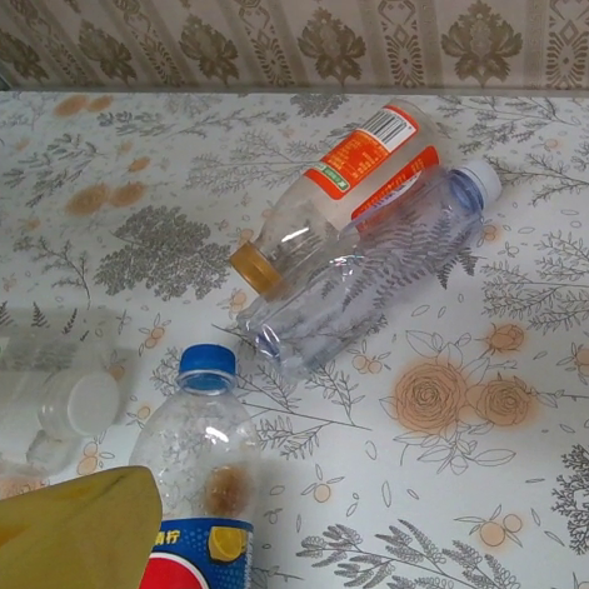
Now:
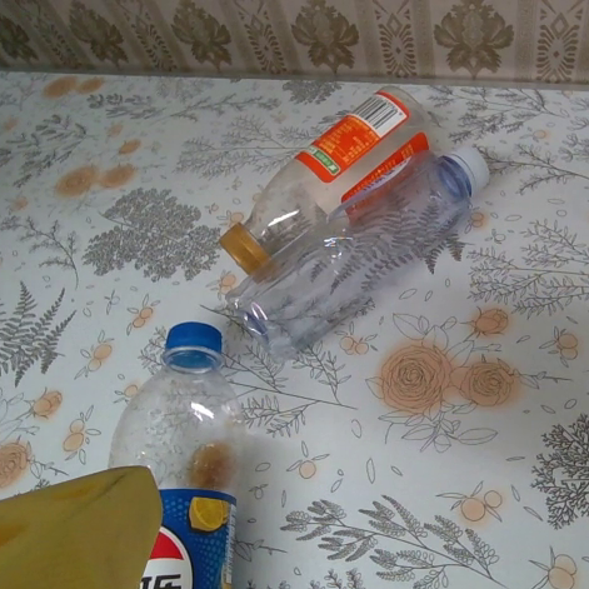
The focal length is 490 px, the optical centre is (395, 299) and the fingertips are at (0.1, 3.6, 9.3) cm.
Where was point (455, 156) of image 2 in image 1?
[466, 170]
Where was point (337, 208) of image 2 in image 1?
[347, 225]
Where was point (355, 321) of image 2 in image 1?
[367, 339]
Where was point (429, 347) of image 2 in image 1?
[443, 364]
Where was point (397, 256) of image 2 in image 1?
[409, 272]
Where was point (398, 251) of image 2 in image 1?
[410, 267]
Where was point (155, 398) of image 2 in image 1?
[169, 421]
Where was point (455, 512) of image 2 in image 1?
[474, 536]
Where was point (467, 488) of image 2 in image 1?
[485, 511]
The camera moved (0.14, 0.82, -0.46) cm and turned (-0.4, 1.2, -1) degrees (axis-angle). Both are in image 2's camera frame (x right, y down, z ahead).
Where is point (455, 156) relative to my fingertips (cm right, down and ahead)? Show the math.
Same point in image 1: (466, 170)
Lens distortion: small, but there's too little parallax to triangulate reliably
Estimated depth ~ 31.1 cm
Right of the camera = (x - centre x) * depth / focal length = (455 - 395) * 31.1 / 490 = 3.8 cm
Down from the camera = (y - centre y) * depth / focal length = (156 - 299) * 31.1 / 490 = -9.1 cm
Offset = (right, down, depth) - fingertips = (3.8, -9.1, 31.1) - (0.1, 3.6, 9.3) = (3.7, -12.7, 21.8) cm
Between the fingers? no
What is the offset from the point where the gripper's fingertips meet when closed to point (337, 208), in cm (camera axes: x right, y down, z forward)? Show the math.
Same point in image 1: (347, 225)
Lens distortion: small
Without the rotation = (347, 225) rotated by (0.4, -1.2, 1) degrees = (338, 220)
Shift in y = 220 - 208 = 12 px
Pixels from centre = 220 - 299 = -79 px
Depth = (focal length * move down - pixels from centre * move ahead) / shift = (490 * 0.82 - (-79) * (-0.46)) / 12 = (401.8 - 36.34) / 12 = 365.46 / 12 = 30.5 cm
Right of the camera = (x - centre x) * depth / focal length = (337 - 395) * 30.5 / 490 = -3.6 cm
Down from the camera = (y - centre y) * depth / focal length = (208 - 299) * 30.5 / 490 = -5.7 cm
Offset = (right, down, depth) - fingertips = (-3.6, -5.7, 30.5) - (0.1, 3.6, 9.3) = (-3.7, -9.3, 21.2) cm
Between the fingers? no
